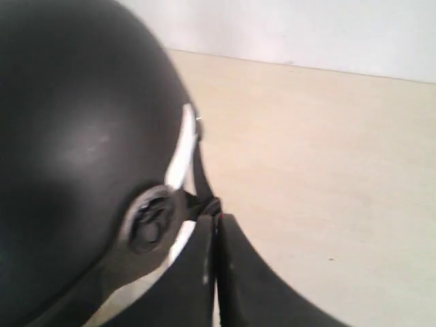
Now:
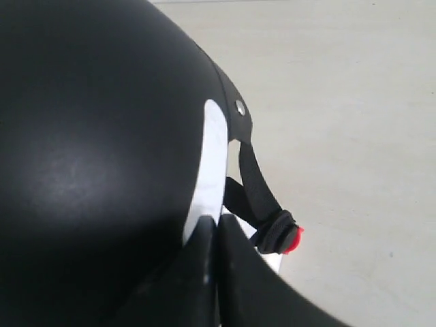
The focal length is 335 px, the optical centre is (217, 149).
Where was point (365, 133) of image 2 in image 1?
[280, 166]
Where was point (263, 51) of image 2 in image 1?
[206, 97]
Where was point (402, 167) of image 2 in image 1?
[305, 192]
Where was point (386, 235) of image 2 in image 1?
[291, 242]
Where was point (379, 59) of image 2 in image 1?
[291, 114]
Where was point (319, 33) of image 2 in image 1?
[250, 89]
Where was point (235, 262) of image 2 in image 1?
on the gripper
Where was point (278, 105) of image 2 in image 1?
[216, 140]
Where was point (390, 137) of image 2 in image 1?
[297, 170]
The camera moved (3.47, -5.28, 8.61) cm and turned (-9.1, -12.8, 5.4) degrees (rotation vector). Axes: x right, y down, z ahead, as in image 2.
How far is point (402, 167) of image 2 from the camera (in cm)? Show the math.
Match in image 1: (305, 192)
Lens distortion: small
Without the rotation = (305, 192) rotated by (9.1, 12.8, -5.4) degrees = (392, 127)
Parallax in y = 127 - 167 = -40 px
Pixels from centre = 127 - 149 = -22 px
Depth = (focal length * move down - pixels from centre * move ahead) / parallax = (335 * (-5.28) - (-22) * 8.61) / (-40) = (-1768.8 - (-189.42)) / (-40) = -1579.38 / (-40) = 39.5 cm
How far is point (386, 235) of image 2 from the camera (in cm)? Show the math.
Match in image 1: (291, 242)
Lens distortion: small
Without the rotation = (291, 242) rotated by (9.1, 12.8, -5.4) degrees = (378, 180)
Parallax in y = 180 - 235 = -55 px
Pixels from centre = 180 - 149 = 31 px
Depth = (focal length * move down - pixels from centre * move ahead) / parallax = (335 * (-5.28) - 31 * 8.61) / (-55) = (-1768.8 - 266.91) / (-55) = -2035.71 / (-55) = 37.0 cm
